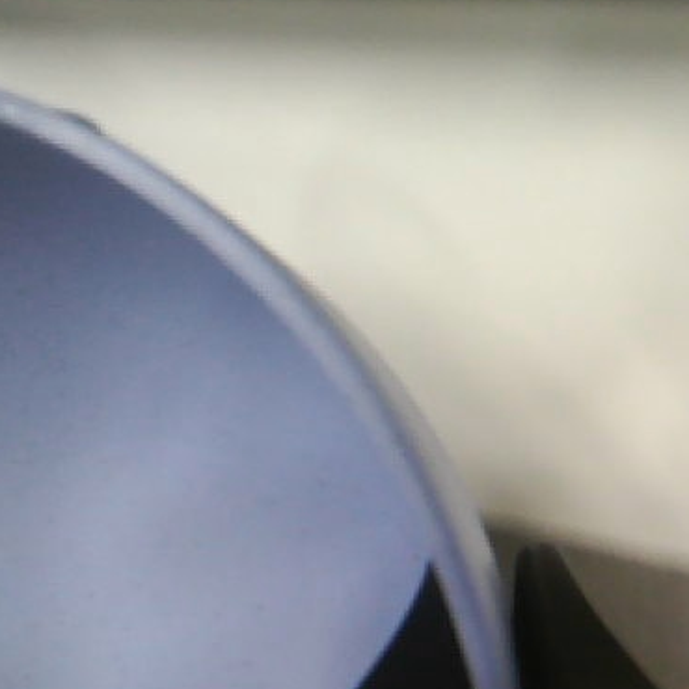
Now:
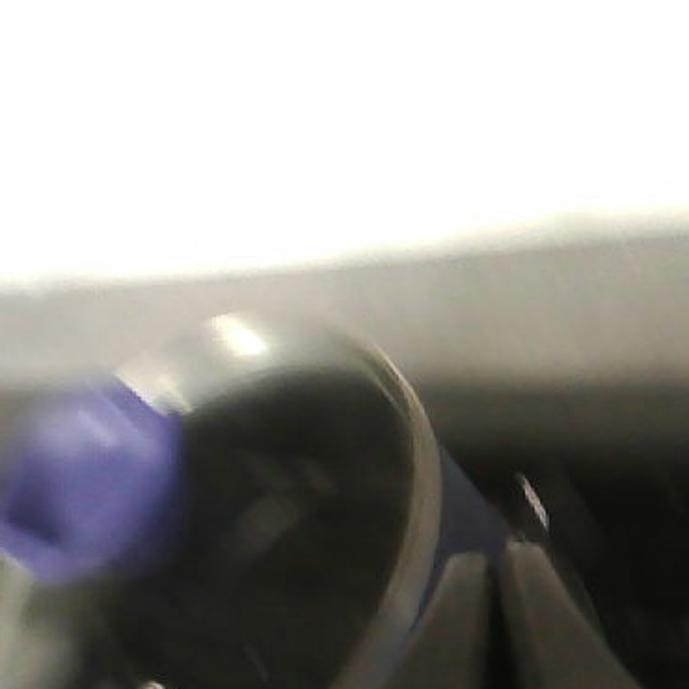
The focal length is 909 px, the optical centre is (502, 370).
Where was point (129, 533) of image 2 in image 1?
out of view
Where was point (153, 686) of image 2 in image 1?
out of view
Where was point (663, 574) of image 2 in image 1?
out of view
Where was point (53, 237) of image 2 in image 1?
out of view
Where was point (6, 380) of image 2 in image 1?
out of view
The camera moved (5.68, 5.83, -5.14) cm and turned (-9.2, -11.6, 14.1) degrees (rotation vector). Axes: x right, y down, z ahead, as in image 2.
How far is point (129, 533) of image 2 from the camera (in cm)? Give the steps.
Match in image 1: out of view, so can't triangulate
Depth ≈ 25.7 cm
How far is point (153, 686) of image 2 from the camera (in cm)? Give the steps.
Match in image 1: out of view, so can't triangulate
Depth ≈ 26.0 cm
